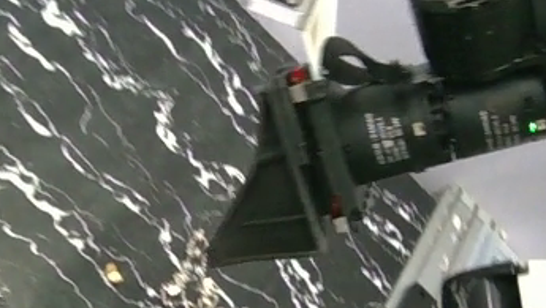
Of the surface at (x=138, y=89) and the surface at (x=428, y=46), which is a longer way from the camera?
[a] the surface at (x=138, y=89)
[b] the surface at (x=428, y=46)
[a]

Of the surface at (x=106, y=228) and the surface at (x=141, y=32), which is a longer way from the camera?
[a] the surface at (x=106, y=228)
[b] the surface at (x=141, y=32)
[b]

Of the surface at (x=537, y=2) and the surface at (x=223, y=255), which is a longer way from the camera?
[a] the surface at (x=223, y=255)
[b] the surface at (x=537, y=2)
[a]

Depth to the surface at (x=56, y=90), please.
[a] 58.6 cm
[b] 225.3 cm
[c] 114.9 cm
[d] 441.6 cm
[a]

